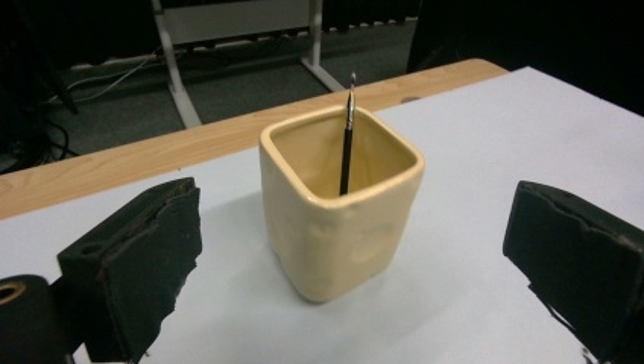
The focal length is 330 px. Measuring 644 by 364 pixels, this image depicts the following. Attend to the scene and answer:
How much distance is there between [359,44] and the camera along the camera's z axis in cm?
217.3

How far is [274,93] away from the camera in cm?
169.2

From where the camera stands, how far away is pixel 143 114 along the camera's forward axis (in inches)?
59.30

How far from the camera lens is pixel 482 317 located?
9.52 inches

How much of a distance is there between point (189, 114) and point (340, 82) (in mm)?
805

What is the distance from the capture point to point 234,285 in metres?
0.25

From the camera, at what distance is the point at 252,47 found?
6.800 feet

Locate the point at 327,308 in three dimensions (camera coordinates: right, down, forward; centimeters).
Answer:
(0.4, 9.3, 24.1)

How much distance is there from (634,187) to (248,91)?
62.32 inches

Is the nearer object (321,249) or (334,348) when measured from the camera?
(321,249)

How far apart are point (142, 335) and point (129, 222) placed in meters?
0.02

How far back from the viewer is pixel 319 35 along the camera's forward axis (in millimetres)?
1709

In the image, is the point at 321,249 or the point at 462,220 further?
the point at 462,220

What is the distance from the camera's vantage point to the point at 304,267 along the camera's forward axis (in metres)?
0.21

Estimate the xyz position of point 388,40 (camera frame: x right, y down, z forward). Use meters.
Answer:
(0.452, -0.977, 2.255)

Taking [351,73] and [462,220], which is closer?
[462,220]

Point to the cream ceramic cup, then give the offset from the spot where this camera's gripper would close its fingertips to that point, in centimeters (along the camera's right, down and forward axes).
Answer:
[342,219], offset (0.1, 1.2, 5.8)

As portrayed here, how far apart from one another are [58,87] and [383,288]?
4.837 feet
